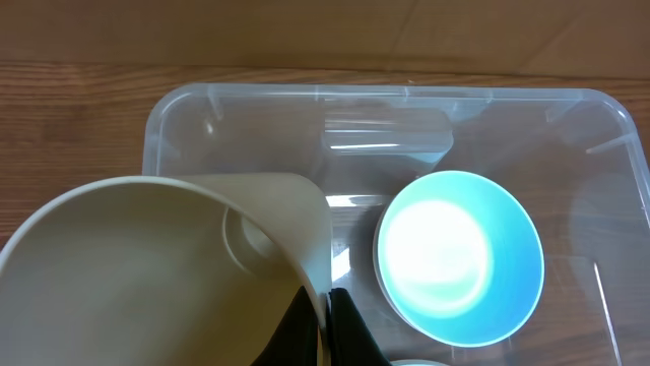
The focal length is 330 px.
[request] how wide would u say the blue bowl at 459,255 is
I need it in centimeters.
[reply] 12.1
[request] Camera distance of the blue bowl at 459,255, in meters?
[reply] 0.261
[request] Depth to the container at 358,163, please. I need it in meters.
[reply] 0.247
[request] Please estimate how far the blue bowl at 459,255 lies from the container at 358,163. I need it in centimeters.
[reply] 11.0
